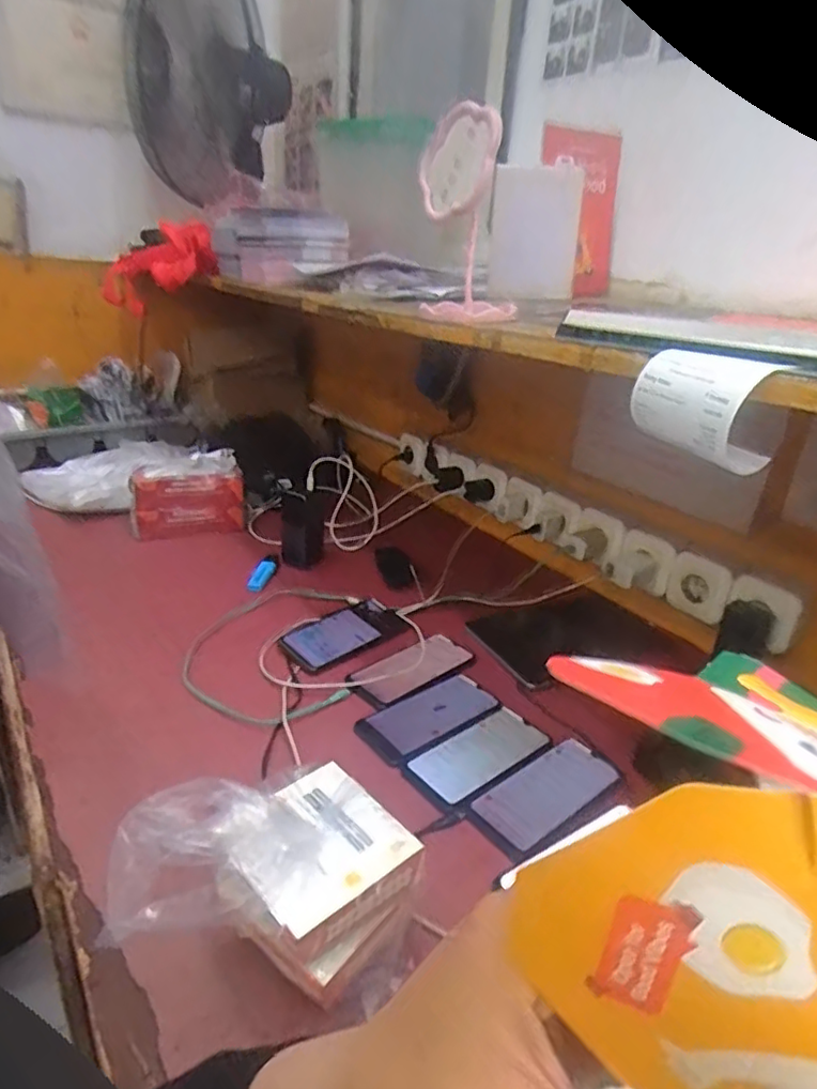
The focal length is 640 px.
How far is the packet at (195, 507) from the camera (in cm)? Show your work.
Edge pixels: (131, 512), (245, 512)
Real size across the view ~ 19.8 cm
Size in the image = 245 - 131 = 114 px
Distance = focal length * real size / size in the image = 640 * 19.8 / 114 = 111.2 cm
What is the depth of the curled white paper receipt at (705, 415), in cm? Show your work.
Edge pixels: (630, 412), (784, 367)
Real size across the view ~ 10.5 cm
Size in the image = sqrt((784 - 630)**2 + (412 - 367)**2) = 160 px
Distance = focal length * real size / size in the image = 640 * 10.5 / 160 = 42.0 cm
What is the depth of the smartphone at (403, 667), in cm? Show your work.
Edge pixels: (359, 695), (461, 647)
Real size across the view ~ 14.3 cm
Size in the image = sqrt((461 - 359)**2 + (695 - 647)**2) = 113 px
Distance = focal length * real size / size in the image = 640 * 14.3 / 113 = 81.0 cm
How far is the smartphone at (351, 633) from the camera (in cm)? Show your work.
Edge pixels: (288, 658), (393, 610)
Real size across the view ~ 15.7 cm
Size in the image = sqrt((393 - 288)**2 + (658 - 610)**2) = 115 px
Distance = focal length * real size / size in the image = 640 * 15.7 / 115 = 87.4 cm
